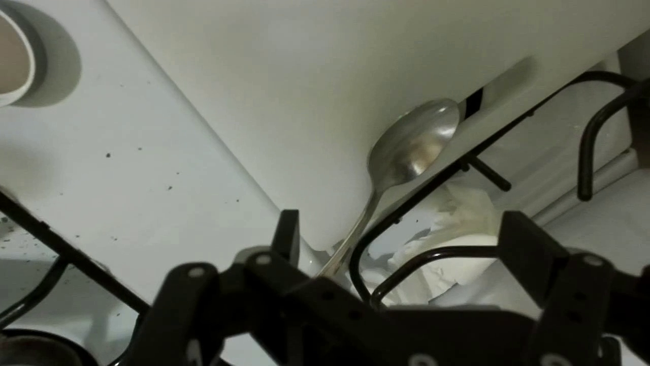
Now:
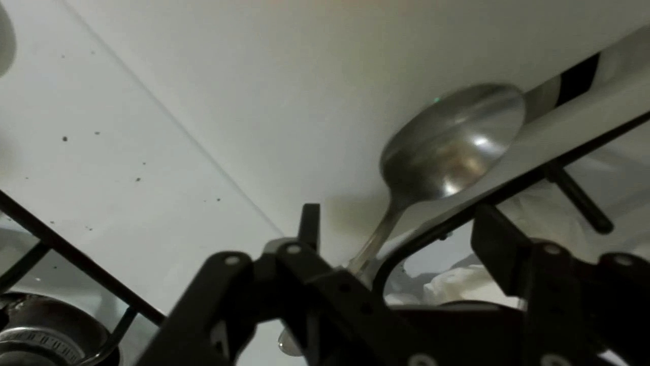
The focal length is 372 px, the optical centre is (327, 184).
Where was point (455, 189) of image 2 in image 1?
[420, 170]
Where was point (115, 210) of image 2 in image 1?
[142, 218]
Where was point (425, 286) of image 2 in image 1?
[389, 261]
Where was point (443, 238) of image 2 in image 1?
[397, 222]
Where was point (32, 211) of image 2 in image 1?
[56, 227]
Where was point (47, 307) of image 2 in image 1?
[21, 346]
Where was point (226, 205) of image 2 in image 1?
[243, 204]
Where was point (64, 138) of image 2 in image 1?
[107, 155]
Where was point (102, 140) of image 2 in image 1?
[143, 154]
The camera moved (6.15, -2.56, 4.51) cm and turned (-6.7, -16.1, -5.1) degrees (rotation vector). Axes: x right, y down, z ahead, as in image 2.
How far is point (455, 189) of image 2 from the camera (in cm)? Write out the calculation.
Match in image 1: (420, 170)
Lens distortion: small
Without the rotation = (420, 170) rotated by (6.7, 16.1, 5.1) degrees = (548, 136)
Disparity in x = 548 − 455 = 93 px
Pixels from centre = 548 − 327 = 221 px
Depth = (focal length × move right − pixels from centre × move ahead) / disparity = (372 × 6.15 − 221 × 4.51) / 93 = (2287.8 − 996.71) / 93 = 1291.09 / 93 = 13.9 cm
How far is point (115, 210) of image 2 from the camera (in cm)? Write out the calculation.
Match in image 1: (142, 218)
Lens distortion: small
Without the rotation = (142, 218) rotated by (6.7, 16.1, 5.1) degrees = (259, 162)
Disparity in x = 259 − 115 = 144 px
Pixels from centre = 259 − 327 = -68 px
Depth = (focal length × move right − pixels from centre × move ahead) / disparity = (372 × 6.15 − (-68) × 4.51) / 144 = (2287.8 − (-306.68)) / 144 = 2594.48 / 144 = 18.0 cm
